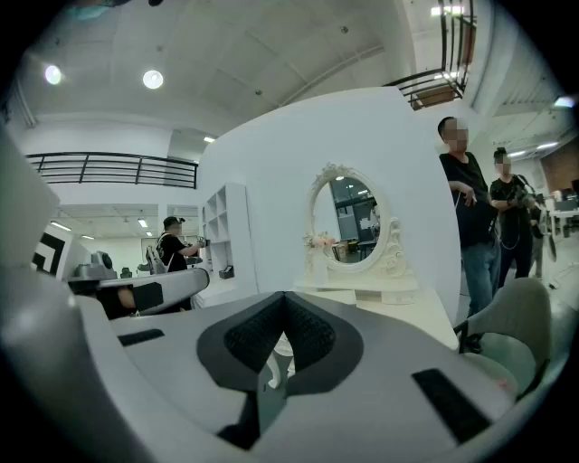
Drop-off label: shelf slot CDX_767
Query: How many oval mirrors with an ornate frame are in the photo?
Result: One
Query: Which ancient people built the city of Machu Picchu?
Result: The Inca
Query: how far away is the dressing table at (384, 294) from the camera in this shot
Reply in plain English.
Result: The camera's distance to the dressing table at (384, 294) comes out to 54.8 cm.
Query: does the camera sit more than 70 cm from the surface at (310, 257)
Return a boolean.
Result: true
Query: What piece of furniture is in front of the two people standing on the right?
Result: A chair with a curved back is in front of them.
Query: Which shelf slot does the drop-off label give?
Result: CDX_767
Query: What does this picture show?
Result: A wide-angle view from a gripper in a bright white indoor space, with furniture ahead and a few people standing around.
